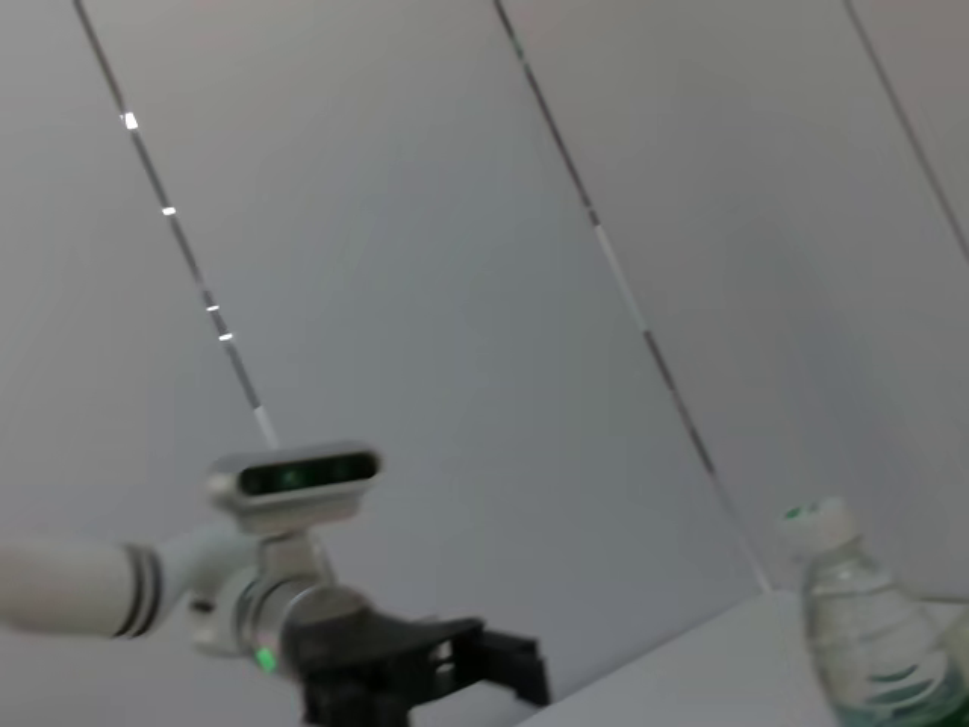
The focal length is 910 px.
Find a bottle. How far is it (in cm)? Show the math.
Position in the image: (863, 621)
Edges: (811, 660), (903, 587)
Apparent size = √((903 − 811)² + (660 − 587)²) = 117 px
True size ≈ 5.7 cm
Distance = focal length × true size / apparent size = 910 × 5.7 / 117 = 44.3 cm
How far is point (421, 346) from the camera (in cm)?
90.3
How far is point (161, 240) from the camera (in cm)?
85.7
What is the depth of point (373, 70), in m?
0.905
